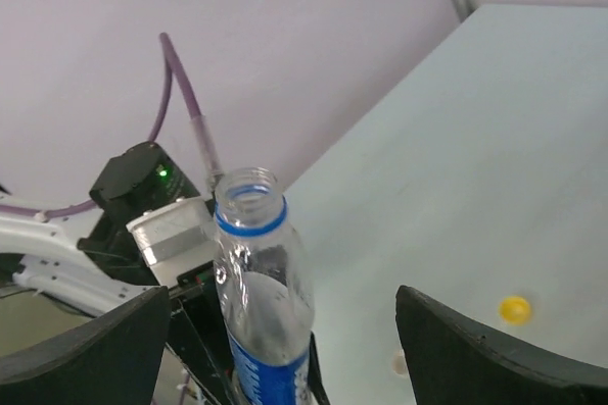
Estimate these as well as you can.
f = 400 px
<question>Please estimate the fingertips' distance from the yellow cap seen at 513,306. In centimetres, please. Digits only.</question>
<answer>36.7</answer>
